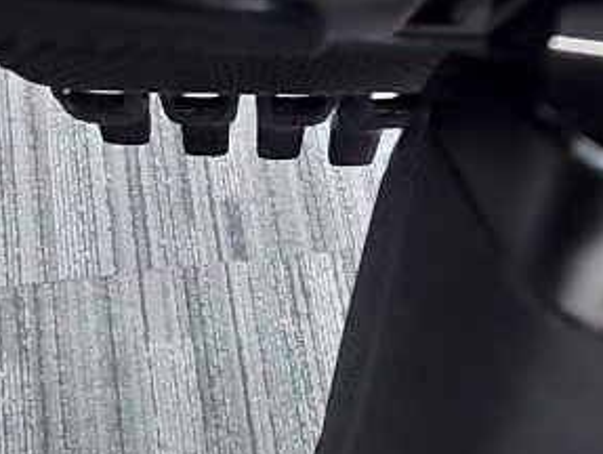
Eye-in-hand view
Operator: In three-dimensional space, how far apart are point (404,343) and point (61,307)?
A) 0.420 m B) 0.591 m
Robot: A
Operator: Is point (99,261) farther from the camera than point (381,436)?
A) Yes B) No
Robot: A
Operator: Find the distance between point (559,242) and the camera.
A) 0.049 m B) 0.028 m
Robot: A
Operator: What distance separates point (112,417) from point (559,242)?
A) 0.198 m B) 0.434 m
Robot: B
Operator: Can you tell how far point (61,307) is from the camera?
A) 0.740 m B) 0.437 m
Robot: B
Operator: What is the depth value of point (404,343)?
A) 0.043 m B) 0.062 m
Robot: B
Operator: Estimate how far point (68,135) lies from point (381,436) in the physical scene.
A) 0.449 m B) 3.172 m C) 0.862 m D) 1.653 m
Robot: A
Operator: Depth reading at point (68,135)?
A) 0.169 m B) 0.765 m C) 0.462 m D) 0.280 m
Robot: C
